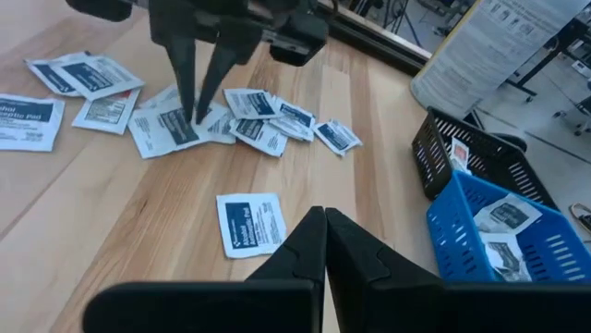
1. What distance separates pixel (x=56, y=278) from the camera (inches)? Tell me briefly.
It's about 6.1 inches away.
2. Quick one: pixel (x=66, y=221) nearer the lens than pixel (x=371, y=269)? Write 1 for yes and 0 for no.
0
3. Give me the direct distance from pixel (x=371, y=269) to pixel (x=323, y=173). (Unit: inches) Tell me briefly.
~9.0 inches
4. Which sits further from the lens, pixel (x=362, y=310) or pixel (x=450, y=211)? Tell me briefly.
That's pixel (x=450, y=211).
